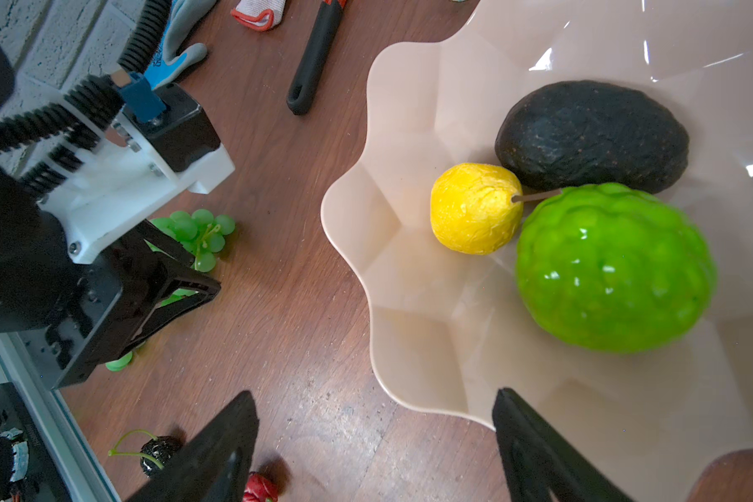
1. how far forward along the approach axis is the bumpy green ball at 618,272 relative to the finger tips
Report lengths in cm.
3.0 centimetres.
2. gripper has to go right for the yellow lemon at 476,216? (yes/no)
Yes.
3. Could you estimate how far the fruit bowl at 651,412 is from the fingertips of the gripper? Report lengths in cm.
13.0 centimetres.
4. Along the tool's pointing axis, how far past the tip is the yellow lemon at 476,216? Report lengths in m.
0.078 metres.
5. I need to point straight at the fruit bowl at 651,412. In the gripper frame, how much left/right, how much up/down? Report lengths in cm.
Right by 12.5 centimetres, down by 3.1 centimetres.
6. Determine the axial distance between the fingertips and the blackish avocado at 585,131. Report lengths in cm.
8.4 centimetres.
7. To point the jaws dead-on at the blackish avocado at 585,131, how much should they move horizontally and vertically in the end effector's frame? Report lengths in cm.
Right by 10.5 centimetres, up by 7.2 centimetres.
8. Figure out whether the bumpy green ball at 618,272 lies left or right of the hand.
Right.
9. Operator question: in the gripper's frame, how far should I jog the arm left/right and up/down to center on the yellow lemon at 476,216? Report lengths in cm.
Right by 5.5 centimetres, up by 3.3 centimetres.
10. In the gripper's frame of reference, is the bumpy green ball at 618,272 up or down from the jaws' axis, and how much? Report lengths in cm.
Up by 3.0 centimetres.
